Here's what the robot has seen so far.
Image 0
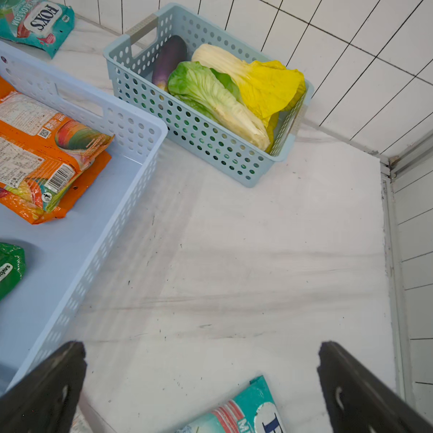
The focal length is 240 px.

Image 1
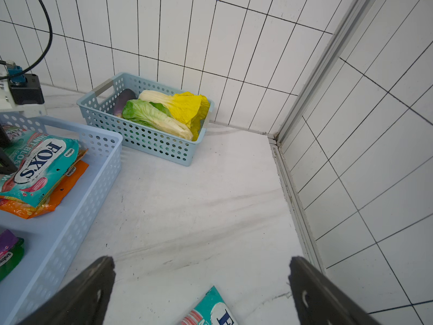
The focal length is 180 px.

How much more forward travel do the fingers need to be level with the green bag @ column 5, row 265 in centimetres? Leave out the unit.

10.2

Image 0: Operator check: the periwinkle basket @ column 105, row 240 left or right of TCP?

left

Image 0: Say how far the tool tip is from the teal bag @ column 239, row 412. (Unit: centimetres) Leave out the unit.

21.6

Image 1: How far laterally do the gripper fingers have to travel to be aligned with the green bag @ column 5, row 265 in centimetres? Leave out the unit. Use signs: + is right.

-27.5

